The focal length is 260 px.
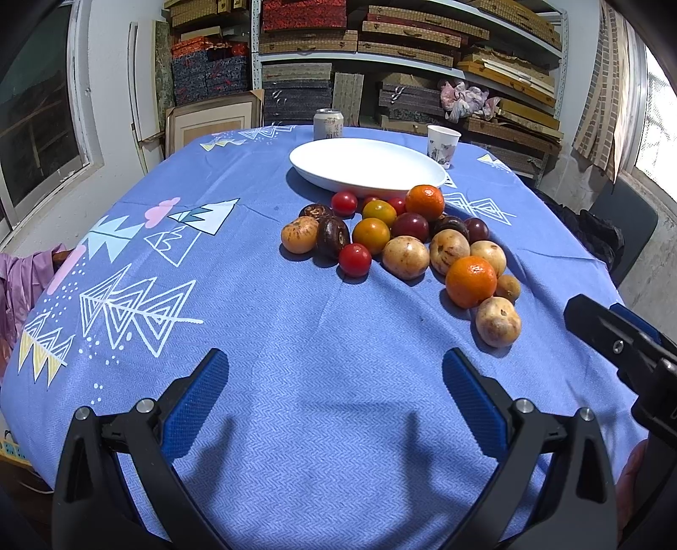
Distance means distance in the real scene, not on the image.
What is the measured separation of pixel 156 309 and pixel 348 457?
205 millimetres

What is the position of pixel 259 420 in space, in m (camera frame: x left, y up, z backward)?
(0.047, -0.089, -0.140)

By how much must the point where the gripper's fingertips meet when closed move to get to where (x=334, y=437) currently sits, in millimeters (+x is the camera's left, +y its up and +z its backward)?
(0, -60, -4)

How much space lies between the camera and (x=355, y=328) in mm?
196

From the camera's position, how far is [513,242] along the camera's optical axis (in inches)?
11.64

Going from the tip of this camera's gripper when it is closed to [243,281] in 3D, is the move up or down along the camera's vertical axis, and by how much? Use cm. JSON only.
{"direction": "up", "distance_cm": 3.2}

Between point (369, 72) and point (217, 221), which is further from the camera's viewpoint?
point (369, 72)

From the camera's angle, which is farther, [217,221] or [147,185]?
[147,185]

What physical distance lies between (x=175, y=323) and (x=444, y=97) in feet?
5.155

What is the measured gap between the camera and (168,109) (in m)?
1.112

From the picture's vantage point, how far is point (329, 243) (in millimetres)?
237

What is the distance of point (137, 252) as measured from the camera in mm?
259

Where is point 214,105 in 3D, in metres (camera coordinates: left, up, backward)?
(0.687, 0.989, -1.132)

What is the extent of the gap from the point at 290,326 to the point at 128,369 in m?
0.148

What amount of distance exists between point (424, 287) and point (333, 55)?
1.427 m

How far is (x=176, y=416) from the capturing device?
0.062 metres

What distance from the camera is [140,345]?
0.173 meters

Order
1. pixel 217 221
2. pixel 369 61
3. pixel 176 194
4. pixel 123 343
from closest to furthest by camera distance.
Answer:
pixel 123 343 < pixel 217 221 < pixel 176 194 < pixel 369 61

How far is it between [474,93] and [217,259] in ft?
5.214

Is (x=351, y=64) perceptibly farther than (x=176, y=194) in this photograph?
Yes

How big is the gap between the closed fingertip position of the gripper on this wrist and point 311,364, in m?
0.054

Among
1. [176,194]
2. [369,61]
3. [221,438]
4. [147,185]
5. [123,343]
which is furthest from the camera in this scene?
[369,61]

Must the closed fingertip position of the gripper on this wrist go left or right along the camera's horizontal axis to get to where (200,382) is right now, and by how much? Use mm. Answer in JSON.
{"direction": "left", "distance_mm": 49}

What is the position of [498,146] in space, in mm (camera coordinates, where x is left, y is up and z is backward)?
(-979, 788, -1173)

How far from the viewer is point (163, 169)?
0.453 metres

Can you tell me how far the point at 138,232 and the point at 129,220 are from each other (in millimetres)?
54

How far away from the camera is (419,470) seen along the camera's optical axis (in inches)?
4.60
